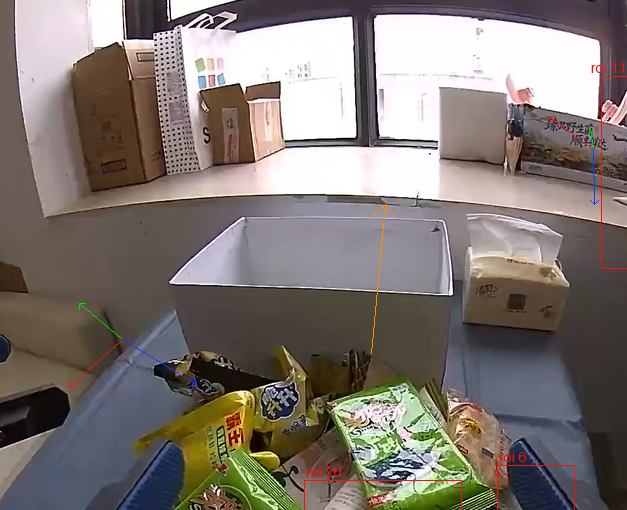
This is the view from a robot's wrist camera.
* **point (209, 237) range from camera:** 71.7 centimetres
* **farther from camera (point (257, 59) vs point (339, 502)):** point (257, 59)
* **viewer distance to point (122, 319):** 90.4 centimetres
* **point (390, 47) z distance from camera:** 100.1 centimetres
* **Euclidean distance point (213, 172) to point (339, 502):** 82.0 centimetres
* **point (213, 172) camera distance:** 90.6 centimetres
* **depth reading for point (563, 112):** 67.9 centimetres
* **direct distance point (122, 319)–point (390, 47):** 103.3 centimetres
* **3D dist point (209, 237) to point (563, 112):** 78.2 centimetres
